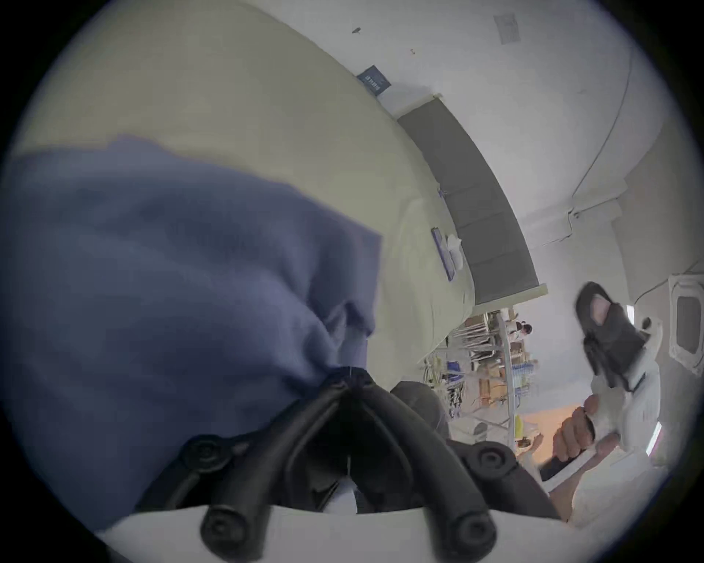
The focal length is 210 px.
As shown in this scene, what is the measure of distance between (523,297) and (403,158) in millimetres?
692

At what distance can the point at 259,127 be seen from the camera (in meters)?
0.139

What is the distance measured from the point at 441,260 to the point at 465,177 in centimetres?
50.6

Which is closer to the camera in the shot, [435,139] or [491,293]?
[491,293]

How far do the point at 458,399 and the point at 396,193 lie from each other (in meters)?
2.420

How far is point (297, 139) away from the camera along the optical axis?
17.9cm

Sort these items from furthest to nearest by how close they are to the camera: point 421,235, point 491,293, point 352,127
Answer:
point 491,293 > point 421,235 > point 352,127

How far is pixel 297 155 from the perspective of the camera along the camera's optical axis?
0.578 feet

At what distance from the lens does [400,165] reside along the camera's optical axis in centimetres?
49.8

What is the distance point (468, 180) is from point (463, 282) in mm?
466

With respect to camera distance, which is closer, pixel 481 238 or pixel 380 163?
pixel 380 163

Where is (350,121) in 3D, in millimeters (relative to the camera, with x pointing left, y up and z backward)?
(4, 309, -322)

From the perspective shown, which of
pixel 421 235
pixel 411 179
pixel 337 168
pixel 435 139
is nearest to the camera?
pixel 337 168

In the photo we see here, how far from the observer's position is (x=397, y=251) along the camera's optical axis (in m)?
0.316

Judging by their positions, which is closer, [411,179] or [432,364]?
[411,179]

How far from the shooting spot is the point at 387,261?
281 millimetres

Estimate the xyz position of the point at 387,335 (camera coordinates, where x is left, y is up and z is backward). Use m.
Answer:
(-0.042, -0.064, -0.241)

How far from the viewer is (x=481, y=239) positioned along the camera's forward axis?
2.376ft

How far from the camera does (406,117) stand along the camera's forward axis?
0.914 meters

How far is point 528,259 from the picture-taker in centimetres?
61.8

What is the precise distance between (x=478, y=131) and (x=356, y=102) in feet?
4.596

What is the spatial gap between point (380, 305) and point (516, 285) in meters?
0.729

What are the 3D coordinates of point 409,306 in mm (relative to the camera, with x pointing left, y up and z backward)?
(-86, -36, -305)
